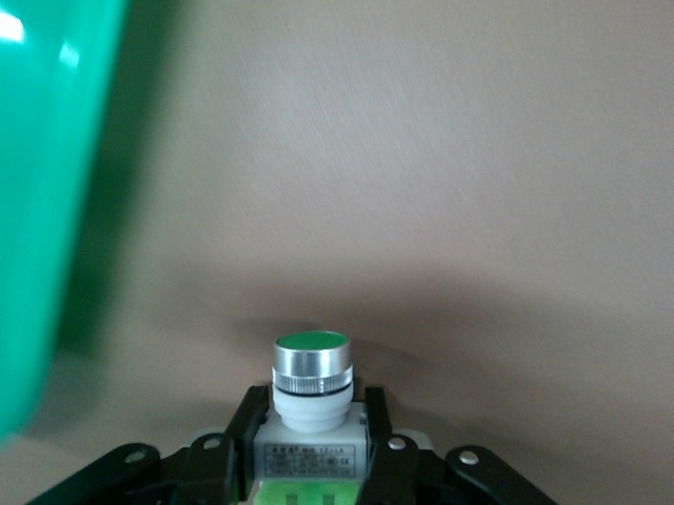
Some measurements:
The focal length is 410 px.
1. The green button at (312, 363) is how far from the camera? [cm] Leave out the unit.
12.6
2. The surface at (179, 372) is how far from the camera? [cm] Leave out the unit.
16.3
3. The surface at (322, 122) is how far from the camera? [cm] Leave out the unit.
14.5
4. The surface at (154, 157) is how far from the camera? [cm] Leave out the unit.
15.2
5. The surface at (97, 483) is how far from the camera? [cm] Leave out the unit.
9.7
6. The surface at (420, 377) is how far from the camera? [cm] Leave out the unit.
15.5
